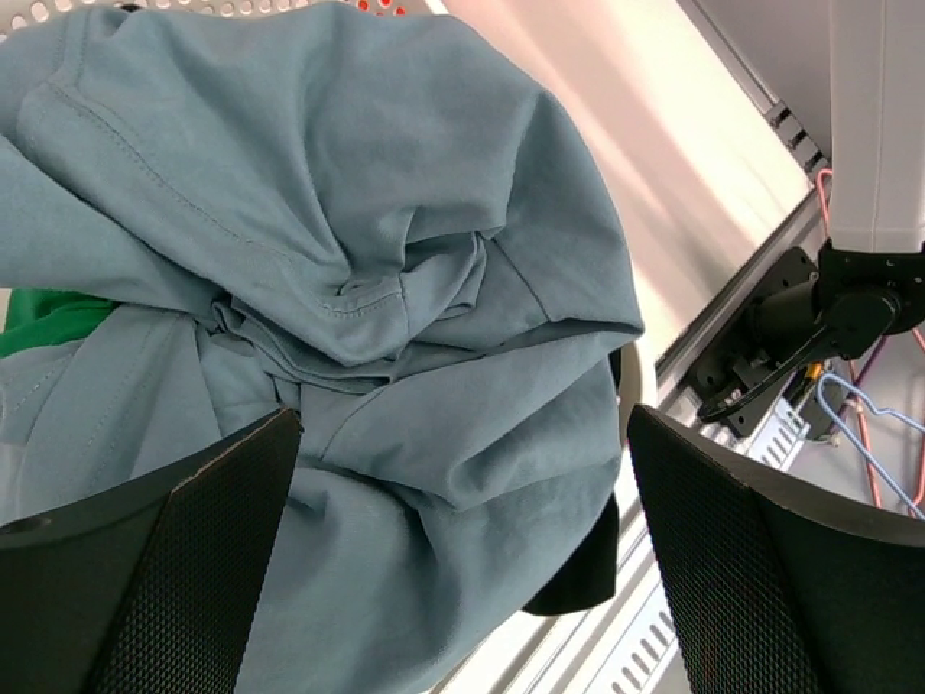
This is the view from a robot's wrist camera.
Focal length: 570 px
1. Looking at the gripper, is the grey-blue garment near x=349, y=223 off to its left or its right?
left
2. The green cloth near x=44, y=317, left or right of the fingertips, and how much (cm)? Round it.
16 cm to the left
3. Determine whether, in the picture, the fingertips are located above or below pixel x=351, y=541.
above
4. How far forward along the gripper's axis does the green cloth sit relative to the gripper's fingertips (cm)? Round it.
6 cm
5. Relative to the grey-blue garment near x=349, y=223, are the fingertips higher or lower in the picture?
lower
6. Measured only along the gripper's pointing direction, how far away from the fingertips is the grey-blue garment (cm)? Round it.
10 cm
